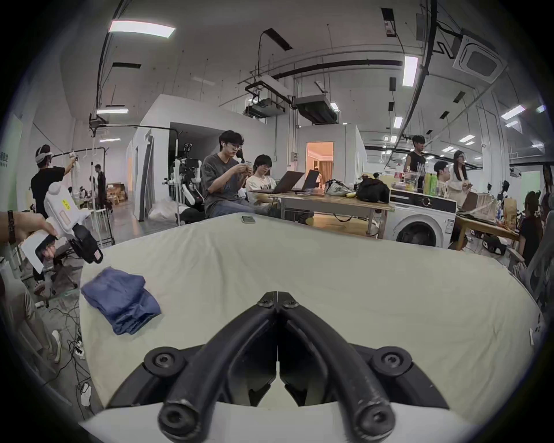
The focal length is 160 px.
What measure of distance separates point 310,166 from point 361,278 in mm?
6537

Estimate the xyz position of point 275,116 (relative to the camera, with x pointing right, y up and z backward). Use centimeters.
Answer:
(-6.8, 410.0, -556.3)

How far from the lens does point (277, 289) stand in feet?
1.293

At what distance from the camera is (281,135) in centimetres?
570.4

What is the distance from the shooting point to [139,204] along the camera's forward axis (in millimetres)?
2843

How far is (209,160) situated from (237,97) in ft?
17.956

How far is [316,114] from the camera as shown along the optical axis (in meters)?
4.629

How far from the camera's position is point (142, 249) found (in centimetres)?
51.8

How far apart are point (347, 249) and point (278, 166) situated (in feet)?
19.360

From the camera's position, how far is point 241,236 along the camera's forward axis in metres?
0.755

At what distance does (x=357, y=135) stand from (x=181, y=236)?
6629mm

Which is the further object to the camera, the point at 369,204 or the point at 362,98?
the point at 362,98

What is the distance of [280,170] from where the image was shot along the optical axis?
6101mm

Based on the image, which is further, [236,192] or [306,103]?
[306,103]

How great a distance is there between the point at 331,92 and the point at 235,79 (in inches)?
152.02

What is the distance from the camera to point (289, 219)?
155.4cm

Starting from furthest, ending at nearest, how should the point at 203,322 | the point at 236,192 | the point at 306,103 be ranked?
the point at 306,103
the point at 236,192
the point at 203,322

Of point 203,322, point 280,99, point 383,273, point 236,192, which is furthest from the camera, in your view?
point 280,99

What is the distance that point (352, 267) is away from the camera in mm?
509

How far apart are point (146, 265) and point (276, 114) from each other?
6.500 metres

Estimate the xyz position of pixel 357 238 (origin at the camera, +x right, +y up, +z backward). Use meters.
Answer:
(0.440, -0.090, -0.820)

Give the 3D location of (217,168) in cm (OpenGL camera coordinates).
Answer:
(-53.3, 47.4, -136.1)
